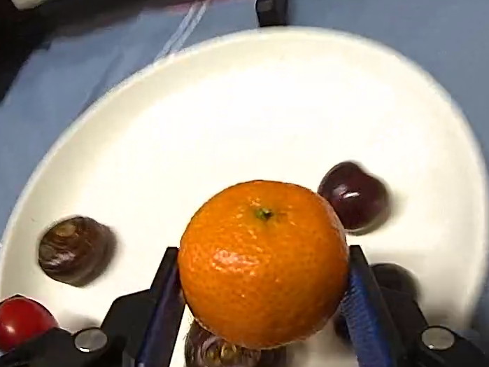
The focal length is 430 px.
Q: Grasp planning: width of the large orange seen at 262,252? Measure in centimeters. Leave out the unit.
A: 4.3
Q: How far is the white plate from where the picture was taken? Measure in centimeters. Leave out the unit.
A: 25.8
